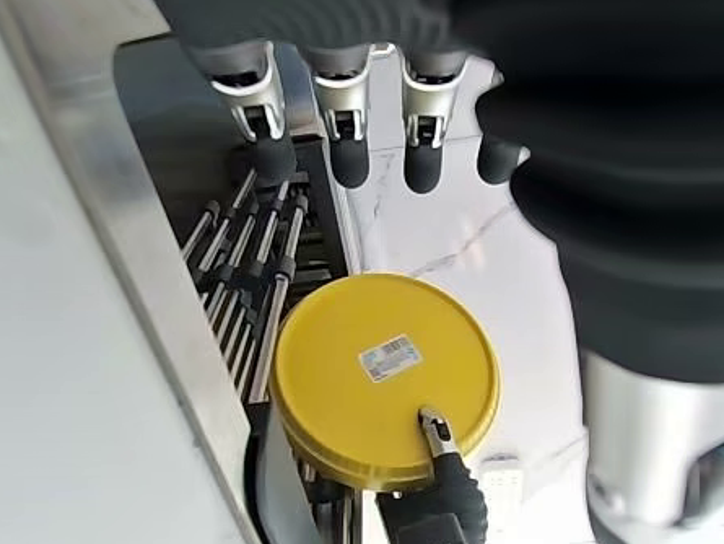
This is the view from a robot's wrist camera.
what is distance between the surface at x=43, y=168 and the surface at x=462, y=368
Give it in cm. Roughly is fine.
About 37 centimeters
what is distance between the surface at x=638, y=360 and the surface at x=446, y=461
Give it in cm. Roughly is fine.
About 30 centimeters
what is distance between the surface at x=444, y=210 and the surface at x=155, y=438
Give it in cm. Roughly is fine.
About 61 centimeters
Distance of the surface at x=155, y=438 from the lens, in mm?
About 98 millimeters
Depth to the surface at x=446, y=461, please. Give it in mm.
About 344 millimeters
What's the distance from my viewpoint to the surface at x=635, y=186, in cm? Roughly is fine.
About 6 centimeters
